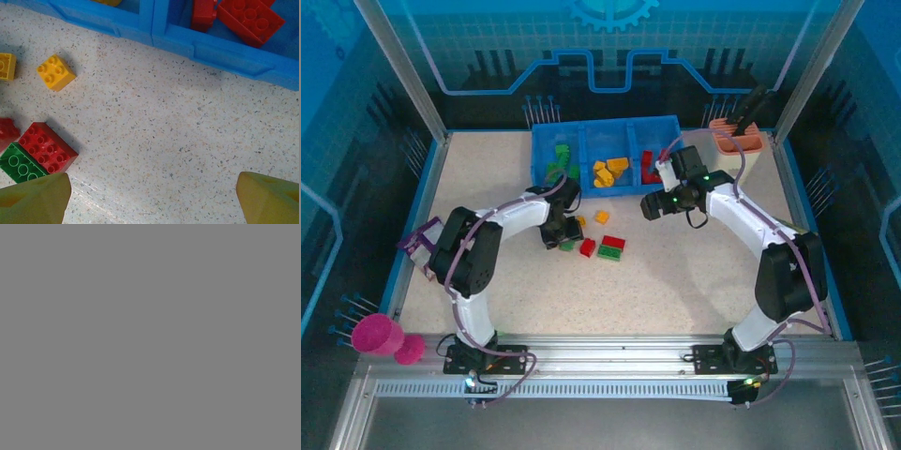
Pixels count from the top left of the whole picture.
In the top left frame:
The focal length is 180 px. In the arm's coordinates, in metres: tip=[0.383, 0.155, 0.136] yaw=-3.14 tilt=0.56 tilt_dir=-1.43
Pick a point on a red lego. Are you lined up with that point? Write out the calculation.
Red lego: at (47, 147)
Spot straight below the gripper: (161, 153)
Gap right in the picture ≈ -0.129 m
Gap up in the picture ≈ 0.009 m
Picture right, in the arm's axes = (cos(yaw), sin(yaw)) = (cos(-3.14), sin(-3.14)) = (-1.000, -0.002)
Picture up, in the arm's axes = (-sin(yaw), cos(yaw)) = (0.002, -1.000)
Move = gap right × picture right + gap up × picture up = -0.129 × (-1.000, -0.002) + 0.009 × (0.002, -1.000) = (0.129, -0.009) m
New position = tip + move = (0.383, 0.155) + (0.129, -0.009) = (0.512, 0.146) m
Length of the move = √(0.129² + (-0.009)²) = 0.129 m
Lined up (within 0.02 m)? 0.129 ≥ 0.02, so no
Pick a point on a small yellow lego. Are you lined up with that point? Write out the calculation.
Small yellow lego: at (56, 72)
Spot straight below the gripper: (161, 153)
Gap right in the picture ≈ -0.120 m
Gap up in the picture ≈ 0.096 m
Picture right, in the arm's axes = (cos(yaw), sin(yaw)) = (cos(-3.14), sin(-3.14)) = (-1.000, -0.002)
Picture up, in the arm's axes = (-sin(yaw), cos(yaw)) = (0.002, -1.000)
Move = gap right × picture right + gap up × picture up = -0.120 × (-1.000, -0.002) + 0.096 × (0.002, -1.000) = (0.120, -0.096) m
New position = tip + move = (0.383, 0.155) + (0.120, -0.096) = (0.503, 0.059) m
Length of the move = √(0.120² + (-0.096)²) = 0.154 m
Lined up (within 0.02 m)? 0.154 ≥ 0.02, so no
